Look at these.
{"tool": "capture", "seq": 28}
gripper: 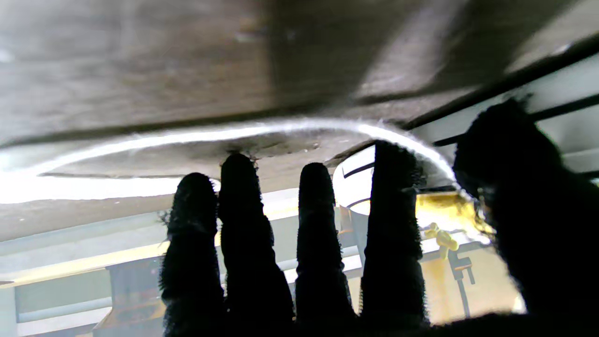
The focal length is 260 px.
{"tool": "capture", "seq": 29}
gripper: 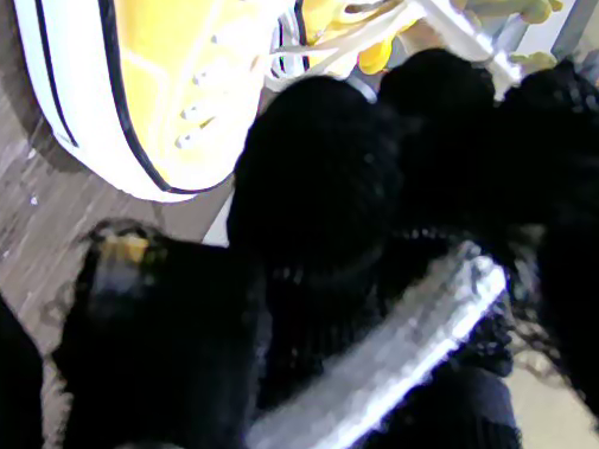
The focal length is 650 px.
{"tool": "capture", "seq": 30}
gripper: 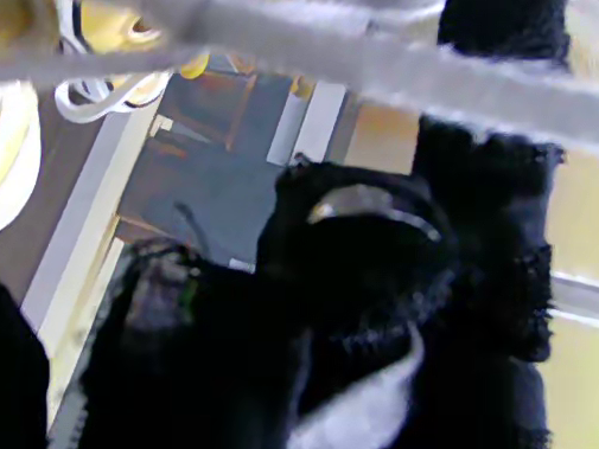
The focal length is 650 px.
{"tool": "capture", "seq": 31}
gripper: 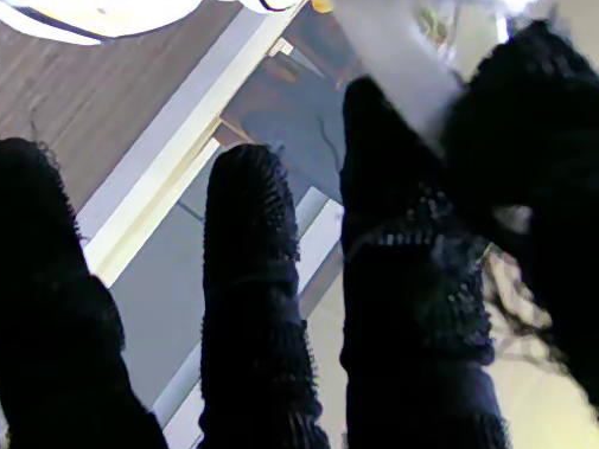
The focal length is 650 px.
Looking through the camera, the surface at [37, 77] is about 294 millimetres away.
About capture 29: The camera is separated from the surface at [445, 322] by 92 millimetres.
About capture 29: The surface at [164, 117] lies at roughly 190 millimetres from the camera.
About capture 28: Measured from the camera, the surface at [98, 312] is 478 millimetres away.
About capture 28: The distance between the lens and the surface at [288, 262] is 532 millimetres.
